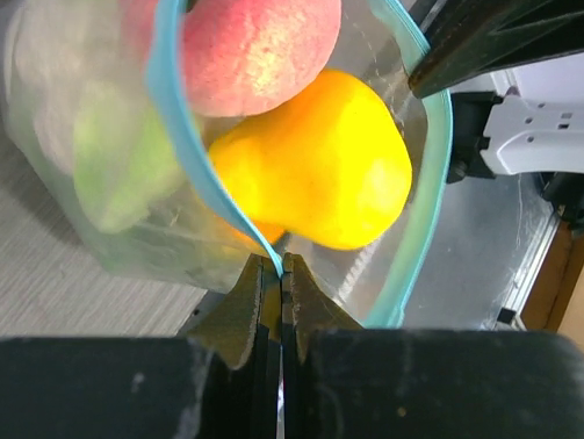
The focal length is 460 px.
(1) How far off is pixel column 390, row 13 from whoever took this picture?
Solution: 175 millimeters
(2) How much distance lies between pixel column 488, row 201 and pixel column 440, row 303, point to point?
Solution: 193 millimeters
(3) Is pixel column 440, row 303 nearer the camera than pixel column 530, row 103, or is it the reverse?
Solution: pixel column 530, row 103
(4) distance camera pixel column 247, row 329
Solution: 83 millimeters
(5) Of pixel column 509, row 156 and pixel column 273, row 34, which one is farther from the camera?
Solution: pixel column 509, row 156
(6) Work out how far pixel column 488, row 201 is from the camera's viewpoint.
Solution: 748 millimeters
